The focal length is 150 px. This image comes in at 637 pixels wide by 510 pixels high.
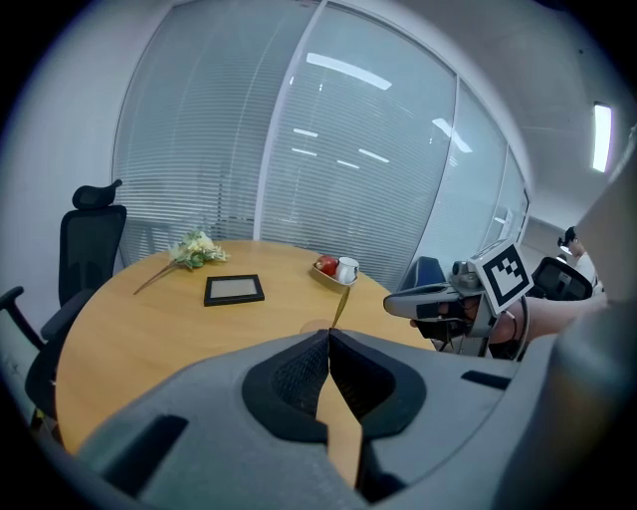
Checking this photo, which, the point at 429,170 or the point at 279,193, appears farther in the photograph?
the point at 429,170

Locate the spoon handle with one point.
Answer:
(341, 303)

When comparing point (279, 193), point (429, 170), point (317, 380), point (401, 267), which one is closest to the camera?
point (317, 380)

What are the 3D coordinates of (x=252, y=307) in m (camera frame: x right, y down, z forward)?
(-0.172, 0.130, 0.342)

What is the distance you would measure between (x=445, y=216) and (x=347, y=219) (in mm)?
795

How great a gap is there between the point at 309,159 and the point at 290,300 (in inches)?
25.54

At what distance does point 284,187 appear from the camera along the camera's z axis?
0.697 meters

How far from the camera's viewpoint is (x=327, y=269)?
518 millimetres

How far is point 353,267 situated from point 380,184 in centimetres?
57.4

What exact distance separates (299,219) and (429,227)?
0.906 m

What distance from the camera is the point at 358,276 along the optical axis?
642mm

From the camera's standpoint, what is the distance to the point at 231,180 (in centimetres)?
62.6

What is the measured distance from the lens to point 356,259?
94.5cm

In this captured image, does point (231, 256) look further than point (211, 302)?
Yes

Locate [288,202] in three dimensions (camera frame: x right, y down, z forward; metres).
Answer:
(-0.171, -0.265, 0.730)

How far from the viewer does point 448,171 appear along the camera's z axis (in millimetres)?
791

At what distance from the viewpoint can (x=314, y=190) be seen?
731 millimetres

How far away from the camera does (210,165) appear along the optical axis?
0.572m
